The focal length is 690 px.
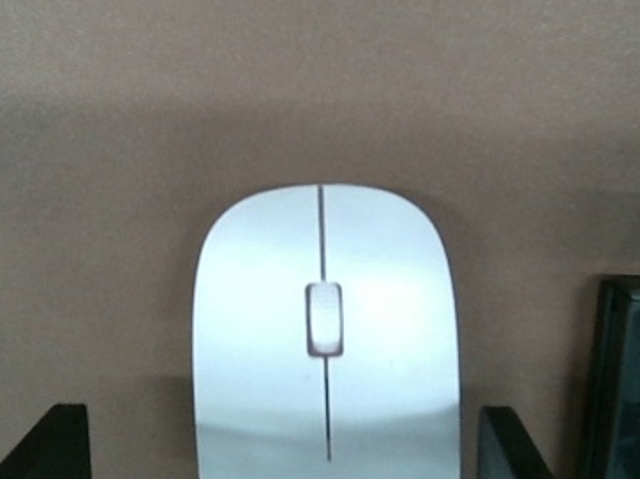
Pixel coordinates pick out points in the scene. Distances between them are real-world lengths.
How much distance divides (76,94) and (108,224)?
0.102ft

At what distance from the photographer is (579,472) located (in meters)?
0.167

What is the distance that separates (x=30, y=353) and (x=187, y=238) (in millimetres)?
48

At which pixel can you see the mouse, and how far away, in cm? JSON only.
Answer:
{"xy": [325, 397], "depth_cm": 14.2}

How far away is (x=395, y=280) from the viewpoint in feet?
0.463

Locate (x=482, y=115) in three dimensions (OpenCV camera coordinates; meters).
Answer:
(0.037, -0.028, 0.154)

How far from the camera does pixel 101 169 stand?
15.8 centimetres

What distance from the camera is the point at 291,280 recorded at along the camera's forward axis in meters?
0.141

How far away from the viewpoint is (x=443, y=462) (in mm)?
146

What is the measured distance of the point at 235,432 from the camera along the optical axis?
0.145 metres

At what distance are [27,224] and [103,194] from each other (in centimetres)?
2.0

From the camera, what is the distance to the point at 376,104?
154mm

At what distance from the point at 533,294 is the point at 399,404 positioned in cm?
4.5

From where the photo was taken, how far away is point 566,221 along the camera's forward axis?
0.159 m

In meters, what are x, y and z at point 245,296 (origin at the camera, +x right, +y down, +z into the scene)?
(-0.015, 0.012, 0.141)
